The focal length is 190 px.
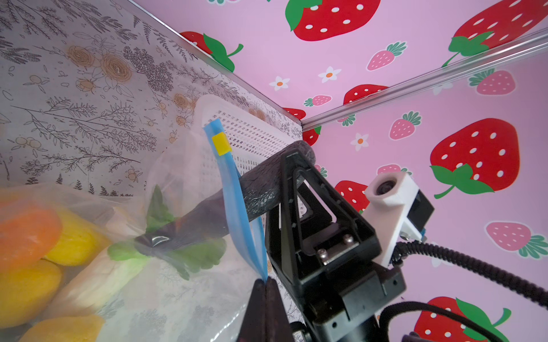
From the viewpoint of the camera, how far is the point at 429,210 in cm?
17.2

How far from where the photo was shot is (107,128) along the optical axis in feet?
0.95

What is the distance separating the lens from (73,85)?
26.7cm

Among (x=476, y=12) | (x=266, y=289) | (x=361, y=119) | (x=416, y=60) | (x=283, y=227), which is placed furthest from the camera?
(x=361, y=119)

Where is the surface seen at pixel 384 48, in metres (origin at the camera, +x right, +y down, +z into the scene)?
(0.304, -0.316, 0.492)

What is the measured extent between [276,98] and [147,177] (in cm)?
49.0

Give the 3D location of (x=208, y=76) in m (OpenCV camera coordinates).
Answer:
(-0.135, -0.226, 0.449)

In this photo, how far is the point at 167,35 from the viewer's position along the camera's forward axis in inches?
15.44

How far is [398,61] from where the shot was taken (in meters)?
0.54

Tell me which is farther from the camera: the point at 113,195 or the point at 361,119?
the point at 361,119

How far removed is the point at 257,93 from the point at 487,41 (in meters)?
0.60

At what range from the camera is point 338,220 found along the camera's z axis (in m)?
0.14

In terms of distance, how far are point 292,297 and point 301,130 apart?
720 millimetres

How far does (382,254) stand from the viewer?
14.9cm

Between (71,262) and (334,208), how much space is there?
0.926 feet

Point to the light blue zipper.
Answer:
(237, 195)

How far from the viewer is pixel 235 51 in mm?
474

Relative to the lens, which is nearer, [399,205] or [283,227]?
[283,227]
